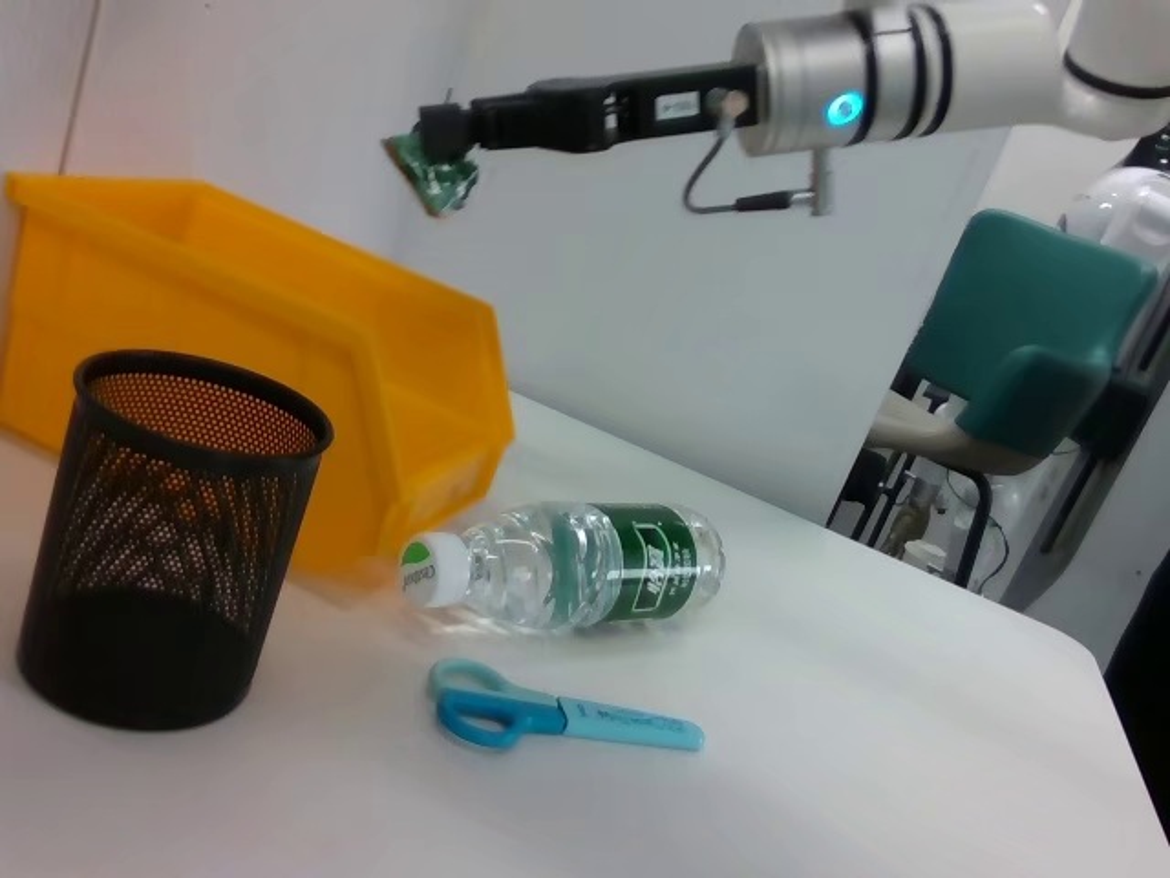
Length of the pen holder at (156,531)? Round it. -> Somewhere around 13 cm.
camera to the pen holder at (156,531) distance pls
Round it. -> I'd say 35 cm.
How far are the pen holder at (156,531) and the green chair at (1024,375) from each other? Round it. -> About 119 cm apart.
